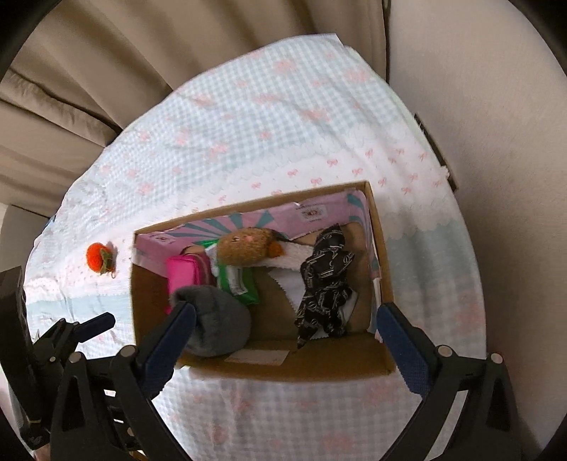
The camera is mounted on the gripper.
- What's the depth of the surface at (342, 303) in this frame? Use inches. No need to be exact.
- 9 inches
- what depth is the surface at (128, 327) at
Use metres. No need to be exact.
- 0.34 metres
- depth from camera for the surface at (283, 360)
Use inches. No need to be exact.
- 7 inches
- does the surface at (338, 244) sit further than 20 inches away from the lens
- Nope
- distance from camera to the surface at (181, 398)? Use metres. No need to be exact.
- 0.28 metres
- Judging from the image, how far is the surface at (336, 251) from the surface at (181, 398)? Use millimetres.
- 364 millimetres
